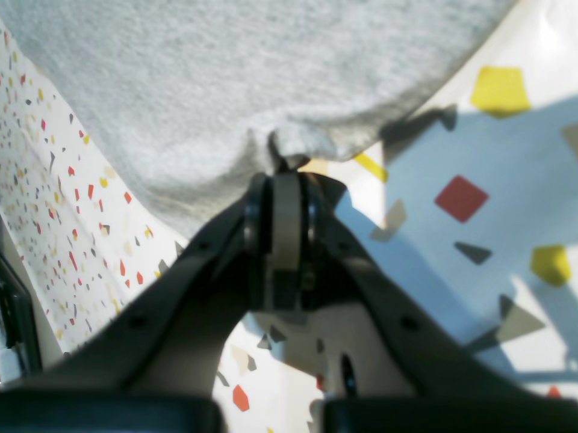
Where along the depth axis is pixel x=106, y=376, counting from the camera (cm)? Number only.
5.0

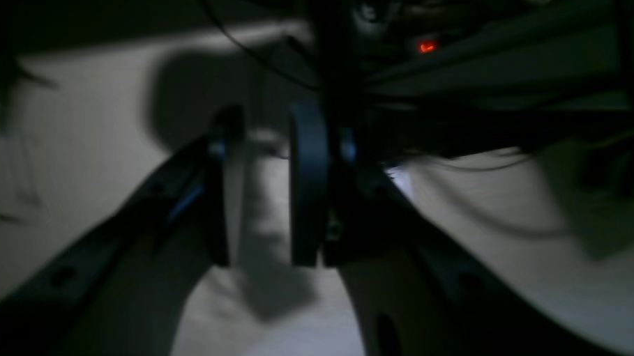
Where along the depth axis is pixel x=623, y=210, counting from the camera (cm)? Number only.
30.5

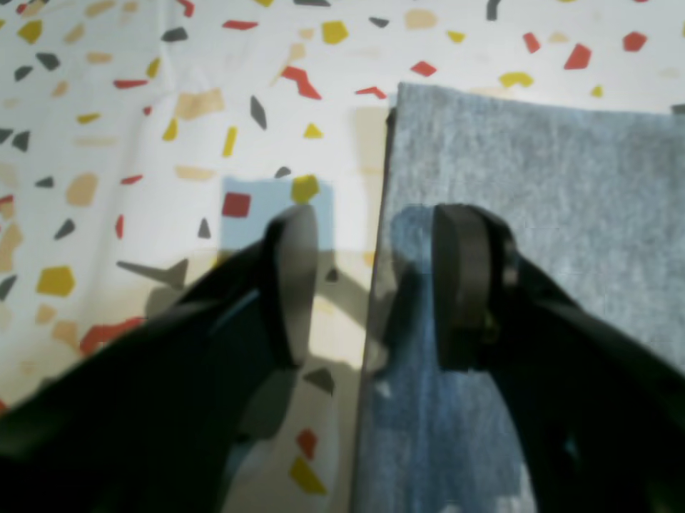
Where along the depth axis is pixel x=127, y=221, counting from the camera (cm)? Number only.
15.7

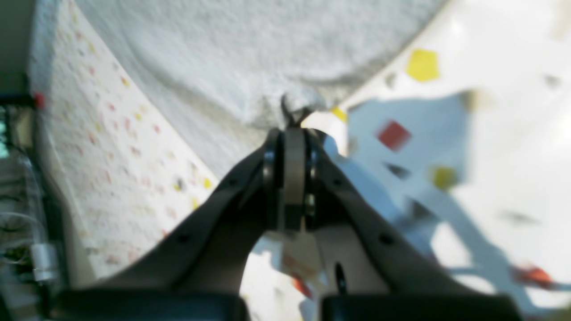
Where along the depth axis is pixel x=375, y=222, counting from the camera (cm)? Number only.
7.0

